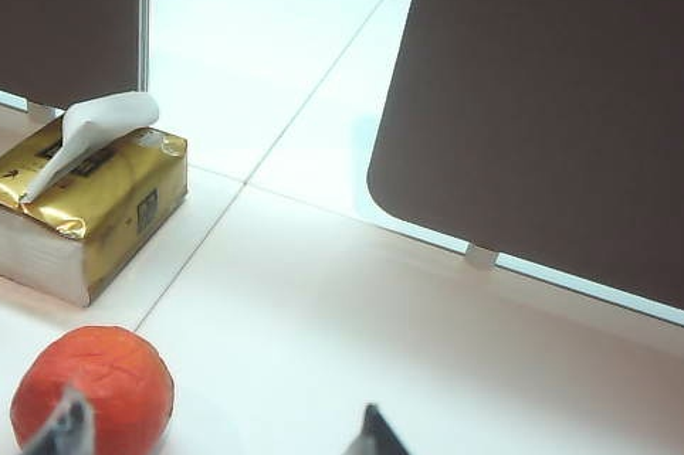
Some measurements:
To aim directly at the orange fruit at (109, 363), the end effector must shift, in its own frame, down.
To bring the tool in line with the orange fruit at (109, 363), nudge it left.
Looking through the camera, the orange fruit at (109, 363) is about 29.6 cm away.
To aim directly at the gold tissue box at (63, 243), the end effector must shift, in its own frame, down.
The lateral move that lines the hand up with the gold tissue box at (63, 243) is 12.7 cm to the left.
